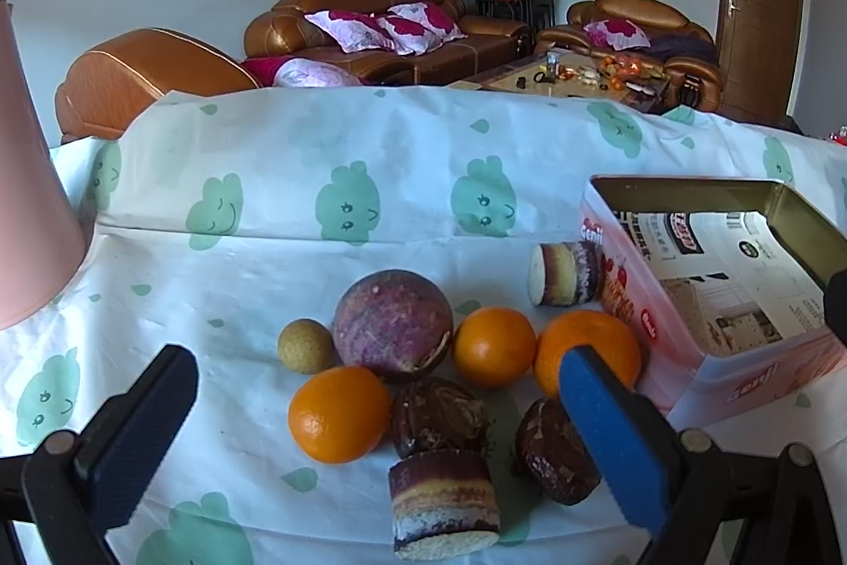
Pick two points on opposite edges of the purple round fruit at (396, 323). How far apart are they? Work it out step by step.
Actual size: about 4.8 cm
Opposite edges: (338, 304), (449, 341)
Size in pixels = sqrt((449 - 338)^2 + (341 - 304)^2) = 117 px
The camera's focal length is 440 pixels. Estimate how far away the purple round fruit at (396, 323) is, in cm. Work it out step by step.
Depth = focal length * actual size / size in pixels = 440 * 4.8 / 117 = 18.1 cm
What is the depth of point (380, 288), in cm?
17.5
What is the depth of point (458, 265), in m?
0.247
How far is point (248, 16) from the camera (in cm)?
238.7
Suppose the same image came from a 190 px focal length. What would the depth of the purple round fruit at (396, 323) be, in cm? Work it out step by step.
Depth = focal length * actual size / size in pixels = 190 * 4.8 / 117 = 7.8 cm
